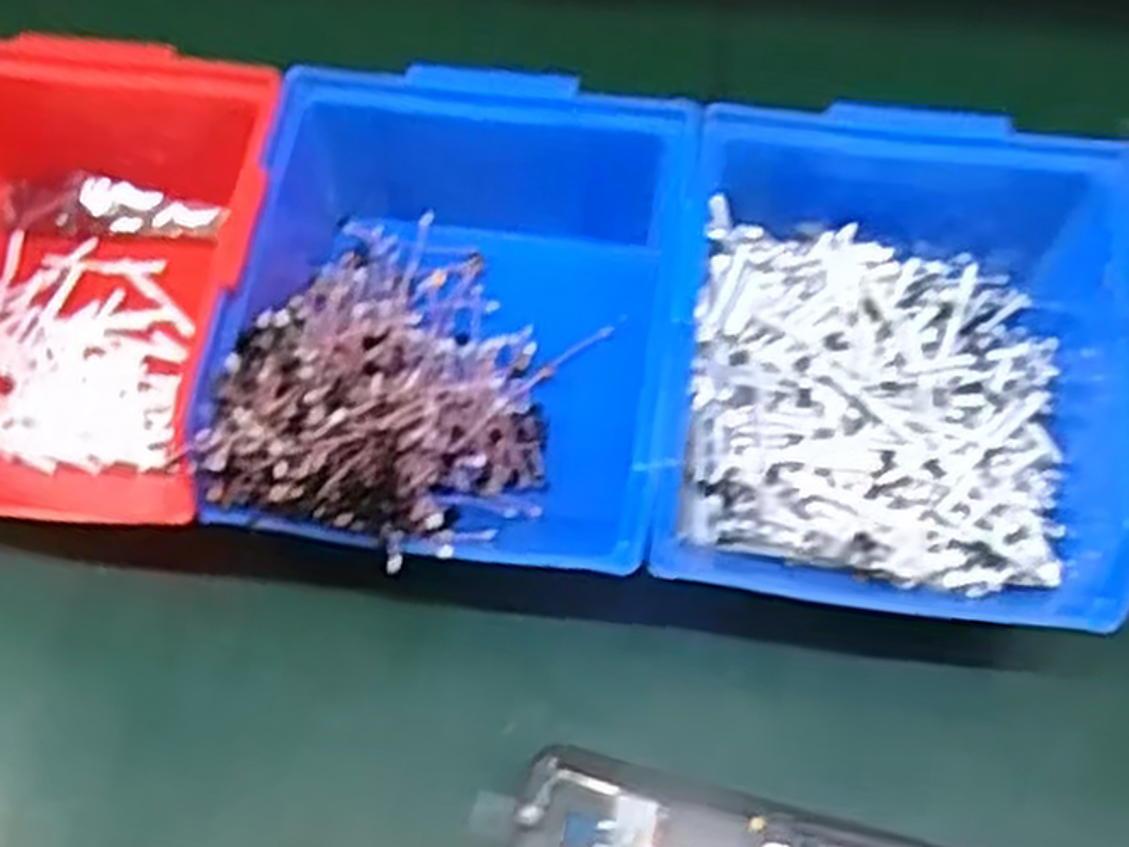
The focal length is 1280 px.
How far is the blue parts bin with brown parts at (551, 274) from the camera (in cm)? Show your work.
Edge pixels: (469, 71), (407, 555)
Physical size ≈ 14.5 cm
Apparent size = √((469 − 407)² + (555 − 71)²) = 488 px
Distance from the camera = focal length × physical size ÷ apparent size = 1280 × 14.5 ÷ 488 = 38.0 cm
